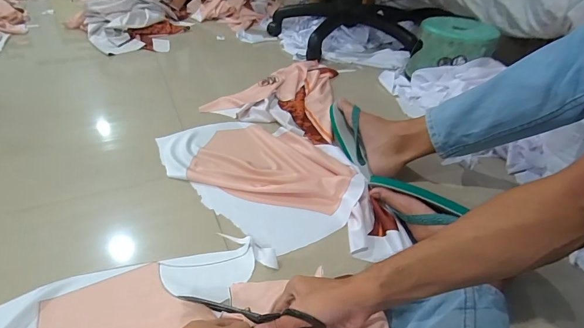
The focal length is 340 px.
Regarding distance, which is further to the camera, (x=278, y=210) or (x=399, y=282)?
(x=278, y=210)

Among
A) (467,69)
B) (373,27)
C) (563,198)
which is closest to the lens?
(563,198)

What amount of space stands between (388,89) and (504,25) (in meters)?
0.479

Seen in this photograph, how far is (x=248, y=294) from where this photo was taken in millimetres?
502

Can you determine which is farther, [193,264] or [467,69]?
[467,69]

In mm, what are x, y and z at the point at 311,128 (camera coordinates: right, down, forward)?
(48, -90, 870)

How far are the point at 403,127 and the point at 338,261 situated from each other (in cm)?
30.4

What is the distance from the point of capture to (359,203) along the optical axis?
2.054ft

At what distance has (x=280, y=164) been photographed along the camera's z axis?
2.392 feet

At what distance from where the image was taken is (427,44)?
1.072 m

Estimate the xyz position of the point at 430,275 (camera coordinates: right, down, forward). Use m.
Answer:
(0.154, 0.124, 0.384)

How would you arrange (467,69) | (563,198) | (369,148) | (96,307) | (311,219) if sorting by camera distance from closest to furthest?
(563,198) < (96,307) < (311,219) < (369,148) < (467,69)

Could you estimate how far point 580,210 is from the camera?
345 millimetres

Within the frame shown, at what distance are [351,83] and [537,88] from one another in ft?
2.042

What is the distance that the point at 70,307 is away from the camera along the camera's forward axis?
1.569ft

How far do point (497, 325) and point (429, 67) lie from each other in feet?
2.727

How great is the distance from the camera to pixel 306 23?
1.445m

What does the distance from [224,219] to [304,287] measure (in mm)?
244

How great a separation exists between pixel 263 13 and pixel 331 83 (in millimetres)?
763

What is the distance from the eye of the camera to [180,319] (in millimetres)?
462

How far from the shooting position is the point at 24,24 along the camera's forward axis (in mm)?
1445

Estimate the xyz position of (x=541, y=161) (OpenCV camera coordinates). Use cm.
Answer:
(55.8, -0.6, 77.1)

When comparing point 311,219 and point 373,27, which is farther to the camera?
point 373,27
